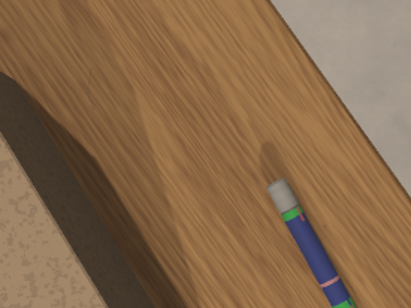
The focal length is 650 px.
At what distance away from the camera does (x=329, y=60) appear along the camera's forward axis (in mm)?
954

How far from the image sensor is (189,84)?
0.957 feet

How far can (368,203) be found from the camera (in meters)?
0.286

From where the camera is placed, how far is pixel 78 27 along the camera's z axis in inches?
11.59

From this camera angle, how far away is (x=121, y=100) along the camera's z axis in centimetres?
29.2

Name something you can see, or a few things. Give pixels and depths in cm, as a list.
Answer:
- pen [335, 292]: 27.4 cm
